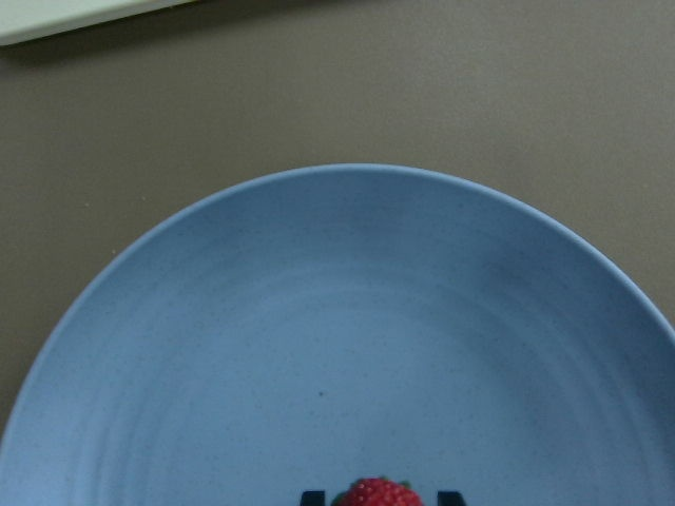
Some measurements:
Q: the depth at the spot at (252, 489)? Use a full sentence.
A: The spot at (252, 489) lies at roughly 17.1 centimeters from the camera.
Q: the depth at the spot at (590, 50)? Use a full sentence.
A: The spot at (590, 50) lies at roughly 19.6 centimeters from the camera.
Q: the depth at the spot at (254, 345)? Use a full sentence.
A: The spot at (254, 345) lies at roughly 17.9 centimeters from the camera.
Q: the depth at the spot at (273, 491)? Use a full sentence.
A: The spot at (273, 491) lies at roughly 17.0 centimeters from the camera.
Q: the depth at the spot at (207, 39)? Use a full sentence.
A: The spot at (207, 39) lies at roughly 21.0 centimeters from the camera.
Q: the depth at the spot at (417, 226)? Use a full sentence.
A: The spot at (417, 226) lies at roughly 17.2 centimeters from the camera.
